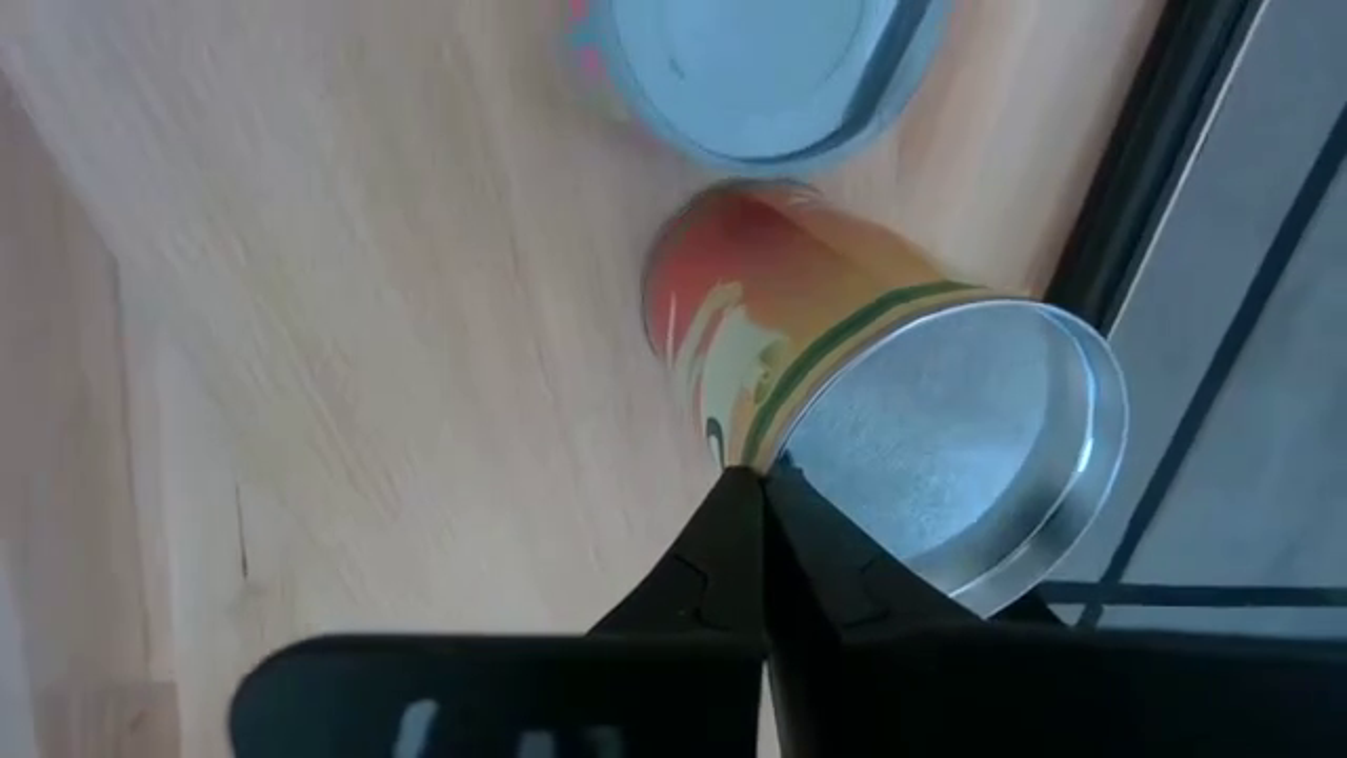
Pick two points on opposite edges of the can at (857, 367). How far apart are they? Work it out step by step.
Actual size: about 12.4 cm
Endpoints: (653, 250), (1100, 507)
Apparent size = sqrt((1100 - 653)^2 + (507 - 250)^2) = 516 px
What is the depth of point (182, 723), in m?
0.26
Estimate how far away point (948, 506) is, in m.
0.14
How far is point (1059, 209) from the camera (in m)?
0.29
